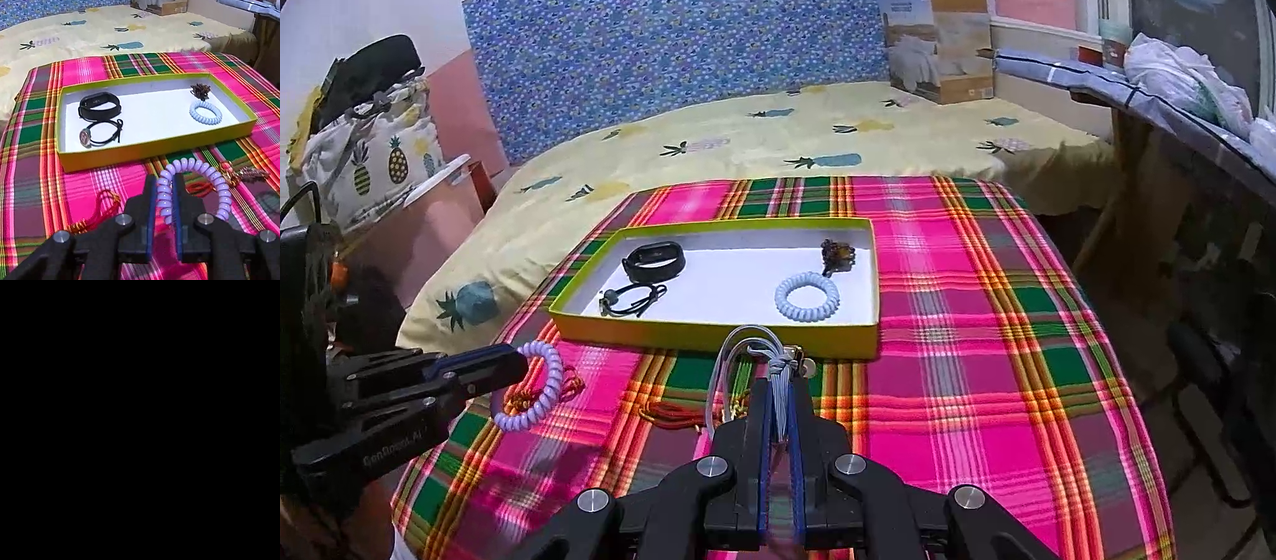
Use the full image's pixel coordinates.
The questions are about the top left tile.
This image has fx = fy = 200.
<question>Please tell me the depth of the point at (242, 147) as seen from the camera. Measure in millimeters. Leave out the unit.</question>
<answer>269</answer>
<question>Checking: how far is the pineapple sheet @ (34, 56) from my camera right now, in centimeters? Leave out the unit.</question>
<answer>66.8</answer>
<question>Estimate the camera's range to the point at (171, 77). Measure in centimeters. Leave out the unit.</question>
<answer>35.1</answer>
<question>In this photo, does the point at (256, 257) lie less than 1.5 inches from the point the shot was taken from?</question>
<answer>No</answer>
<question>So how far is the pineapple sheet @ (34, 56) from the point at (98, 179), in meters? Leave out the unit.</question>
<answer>0.684</answer>
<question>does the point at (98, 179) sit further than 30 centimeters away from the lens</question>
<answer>No</answer>
